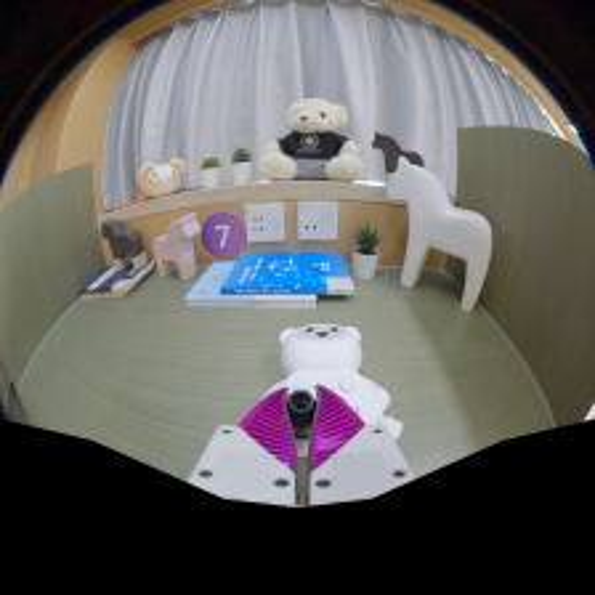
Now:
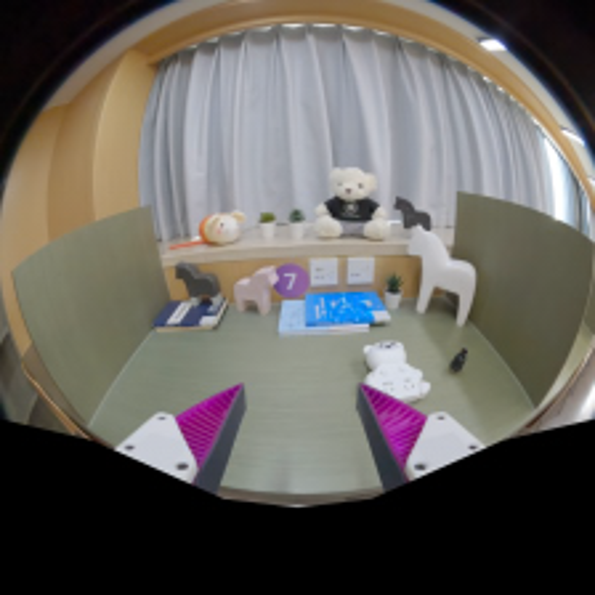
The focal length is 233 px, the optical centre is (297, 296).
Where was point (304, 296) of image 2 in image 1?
[239, 256]
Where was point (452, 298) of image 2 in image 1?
[456, 271]
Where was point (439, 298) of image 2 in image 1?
[436, 272]
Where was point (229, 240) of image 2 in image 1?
[164, 191]
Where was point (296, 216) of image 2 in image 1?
[240, 157]
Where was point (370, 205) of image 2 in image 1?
[336, 140]
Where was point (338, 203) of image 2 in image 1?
[295, 138]
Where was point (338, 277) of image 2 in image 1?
[286, 230]
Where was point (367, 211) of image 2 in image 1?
[333, 147]
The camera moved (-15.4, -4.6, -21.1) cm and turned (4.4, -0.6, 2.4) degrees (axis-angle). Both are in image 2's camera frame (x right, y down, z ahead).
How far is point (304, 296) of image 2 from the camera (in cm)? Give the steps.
Match in image 1: (239, 256)
Lens distortion: small
Corrected for the turn = (239, 256) rotated by (-4.4, 0.6, -2.4) degrees = (241, 277)
Shift in x = 241 - 304 = -63 px
Pixels from centre = 241 - 297 = -56 px
Depth = (focal length * move right - pixels from centre * move ahead) / shift = (233 * (-15.4) - (-56) * (-21.1)) / (-63) = (-3588.2 - 1181.6) / (-63) = -4769.8 / (-63) = 75.7 cm
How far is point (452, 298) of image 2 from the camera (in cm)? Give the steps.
Match in image 1: (456, 271)
Lens distortion: too large to triangulate
Depth ≈ 69.2 cm
